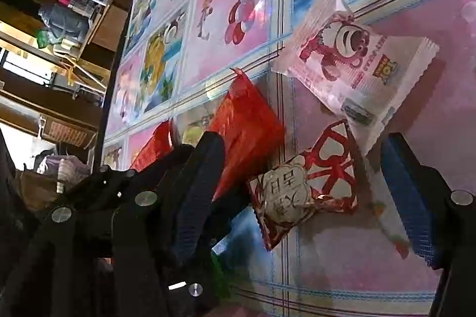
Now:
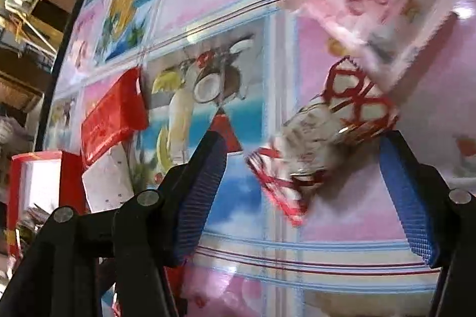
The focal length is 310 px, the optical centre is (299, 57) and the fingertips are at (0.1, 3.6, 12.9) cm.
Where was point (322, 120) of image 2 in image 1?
[299, 182]
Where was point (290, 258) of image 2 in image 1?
[293, 299]
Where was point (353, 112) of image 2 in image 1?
[325, 185]
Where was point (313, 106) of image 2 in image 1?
[295, 165]
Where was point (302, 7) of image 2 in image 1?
[288, 70]
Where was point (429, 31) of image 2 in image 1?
[407, 88]
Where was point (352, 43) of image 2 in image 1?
[333, 107]
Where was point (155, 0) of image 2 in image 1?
[180, 54]
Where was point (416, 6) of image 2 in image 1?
[391, 64]
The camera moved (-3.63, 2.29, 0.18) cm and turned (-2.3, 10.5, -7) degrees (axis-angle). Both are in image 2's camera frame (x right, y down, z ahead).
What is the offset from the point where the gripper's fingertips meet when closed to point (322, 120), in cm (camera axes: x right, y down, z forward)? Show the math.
Match in image 1: (299, 182)
Lens distortion: small
With the camera's turn undone = (299, 182) rotated by (2.3, -10.5, 7) degrees = (227, 166)
Parallax in x = 227 - 322 = -95 px
Pixels from centre = 227 - 299 = -72 px
Depth = (focal length × move right - pixels from centre × move ahead) / parallax = (310 × (-3.63) - (-72) × 0.18) / (-95) = (-1125.3 - (-12.96)) / (-95) = -1112.34 / (-95) = 11.7 cm
Right of the camera = (x - centre x) × depth / focal length = (322 - 299) × 11.7 / 310 = 0.9 cm
Down from the camera = (y - centre y) × depth / focal length = (120 - 57) × 11.7 / 310 = 2.4 cm
Offset = (right, down, depth) - fingertips = (0.9, 2.4, 11.7) - (0.1, 3.6, 12.9) = (0.8, -1.2, -1.2) cm
Between the fingers? maybe
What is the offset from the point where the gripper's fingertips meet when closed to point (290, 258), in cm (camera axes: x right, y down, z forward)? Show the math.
Match in image 1: (293, 299)
Lens distortion: too large to triangulate
Estimated depth ≈ 12.2 cm
Right of the camera ≈ -0.4 cm
Down from the camera ≈ 9.4 cm
Offset = (right, down, depth) - fingertips = (-0.4, 9.4, 12.2) - (0.1, 3.6, 12.9) = (-0.5, 5.8, -0.7) cm
Between the fingers? no
